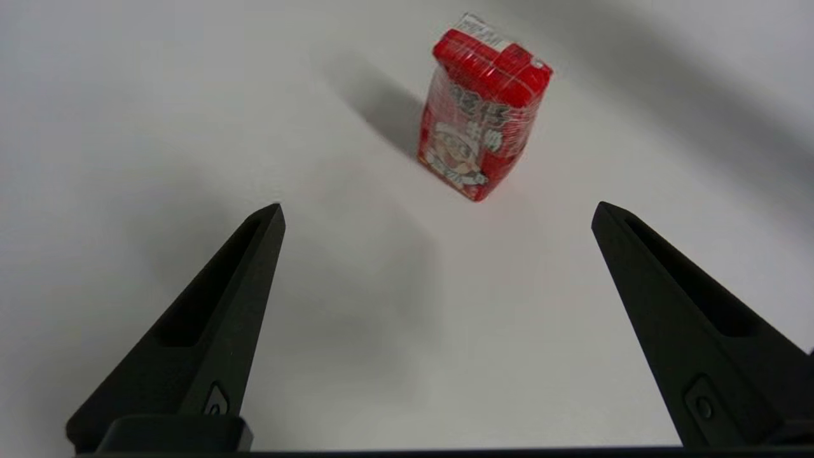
<question>For a two-finger grasp, how wide is the milk at (481, 107)? Round it.</question>
<answer>0.05 m</answer>
